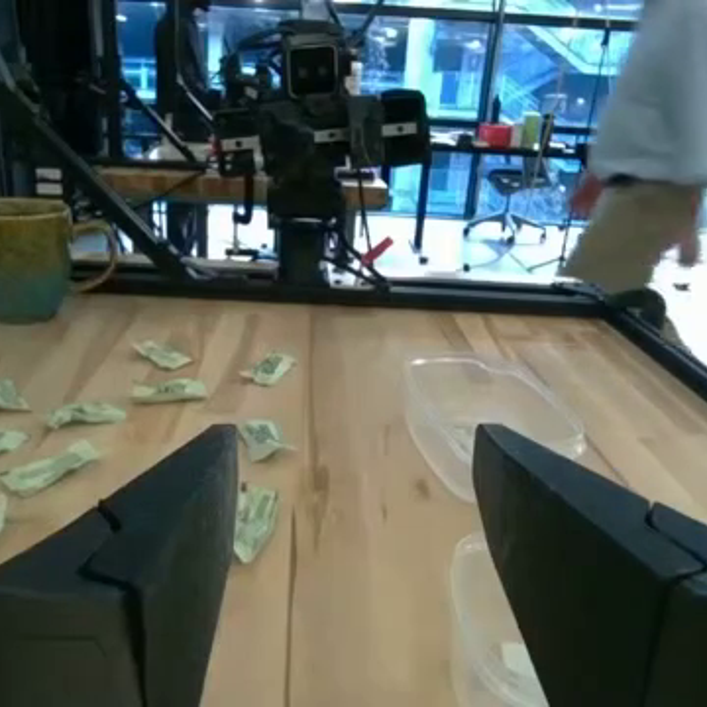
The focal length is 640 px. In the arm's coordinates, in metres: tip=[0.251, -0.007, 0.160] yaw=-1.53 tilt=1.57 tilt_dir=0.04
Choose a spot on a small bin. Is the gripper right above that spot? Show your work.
Small bin: at (468, 391)
Spot straight below the gripper: below the image
Gap right in the image ≈ 0.119 m
Gap up in the image ≈ 0.369 m
Image right, in the arm's axes = (cos(yaw), sin(yaw)) = (cos(-1.53), sin(-1.53)) = (0.041, -0.999)
Image up, in the arm's axes = (-sin(yaw), cos(yaw)) = (0.999, 0.041)
Move = gap right · image right + gap up · image up = 0.119 · (0.041, -0.999) + 0.369 · (0.999, 0.041) = (0.374, -0.104) m
New position = tip + move = (0.251, -0.007) + (0.374, -0.104) = (0.625, -0.111) m
Length of the move = √(0.374² + (-0.104)²) = 0.388 m
Lined up (within 0.02 m)? 0.388 ≥ 0.02, so no
